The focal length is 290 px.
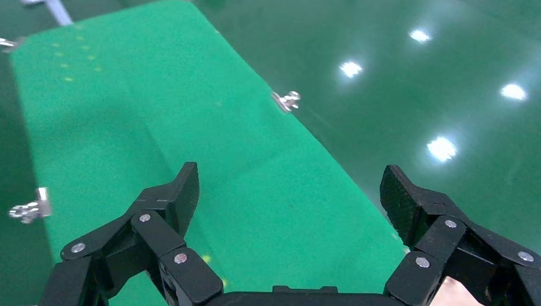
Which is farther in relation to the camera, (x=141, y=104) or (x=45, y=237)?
(x=141, y=104)

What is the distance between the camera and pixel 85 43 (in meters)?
0.943

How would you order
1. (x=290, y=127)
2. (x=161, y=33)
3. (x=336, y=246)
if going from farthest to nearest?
(x=161, y=33) → (x=290, y=127) → (x=336, y=246)

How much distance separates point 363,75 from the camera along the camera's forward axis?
817 millimetres

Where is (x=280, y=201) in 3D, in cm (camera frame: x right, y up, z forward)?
(2.1, -10.6, 62.3)

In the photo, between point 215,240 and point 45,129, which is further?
point 45,129

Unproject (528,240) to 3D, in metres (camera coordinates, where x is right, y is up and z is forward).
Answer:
(0.521, -0.176, 0.568)

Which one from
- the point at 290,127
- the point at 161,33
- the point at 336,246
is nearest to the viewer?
the point at 336,246

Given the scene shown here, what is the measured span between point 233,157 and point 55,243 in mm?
411

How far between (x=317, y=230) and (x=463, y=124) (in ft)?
1.547

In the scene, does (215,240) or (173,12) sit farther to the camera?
(173,12)

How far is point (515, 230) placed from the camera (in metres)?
0.578

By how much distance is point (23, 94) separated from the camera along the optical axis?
0.834 metres

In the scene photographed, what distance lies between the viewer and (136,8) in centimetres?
103.4

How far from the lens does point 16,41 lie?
96.7 cm

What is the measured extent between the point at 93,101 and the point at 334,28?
0.758 meters

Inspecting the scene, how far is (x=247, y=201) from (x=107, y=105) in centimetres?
49.5

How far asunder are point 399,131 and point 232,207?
44.8cm

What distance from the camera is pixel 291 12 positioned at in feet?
3.212

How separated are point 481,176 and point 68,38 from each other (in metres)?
1.273

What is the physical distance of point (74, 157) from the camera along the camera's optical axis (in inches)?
27.92

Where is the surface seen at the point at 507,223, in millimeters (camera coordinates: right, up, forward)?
(493, -147, 586)

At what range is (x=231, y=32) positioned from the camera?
94.2cm
